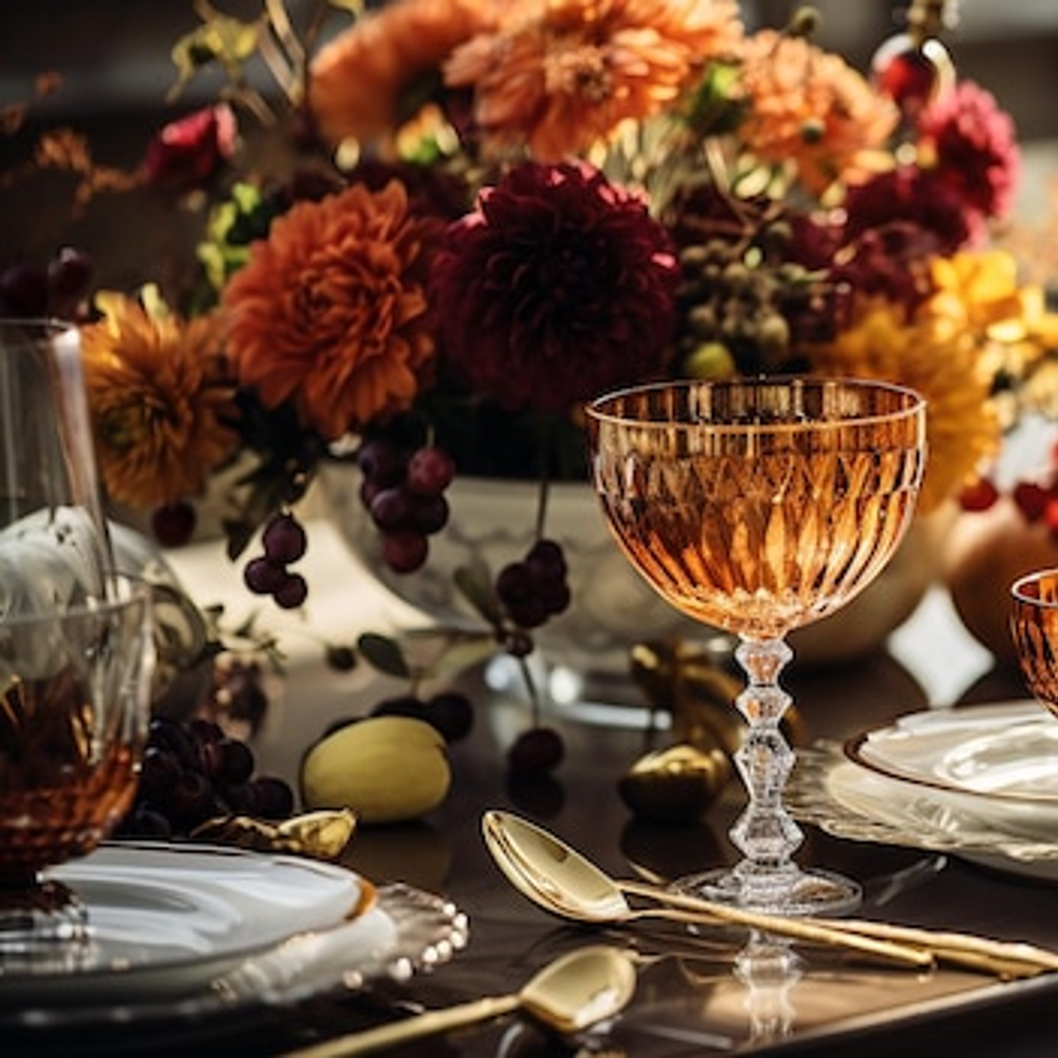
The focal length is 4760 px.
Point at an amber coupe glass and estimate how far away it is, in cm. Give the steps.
Location: (758, 553)
Opposite edges: (752, 384), (776, 908)
Apparent size = sqrt((776 - 752)**2 + (908 - 384)**2) = 525 px
Actual size ~ 17.2 cm
Distance = focal length * actual size / apparent size = 4760 * 17.2 / 525 = 155.9 cm
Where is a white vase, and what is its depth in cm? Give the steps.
Location: (601, 583)
Opposite edges: (342, 535), (902, 619)
Apparent size = sqrt((902 - 342)**2 + (619 - 535)**2) = 566 px
Actual size ~ 21.9 cm
Distance = focal length * actual size / apparent size = 4760 * 21.9 / 566 = 184.2 cm
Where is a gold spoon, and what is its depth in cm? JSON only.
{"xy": [613, 908], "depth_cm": 155.4}
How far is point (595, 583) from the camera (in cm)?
182.6
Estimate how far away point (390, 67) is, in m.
1.873
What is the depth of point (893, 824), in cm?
159.0
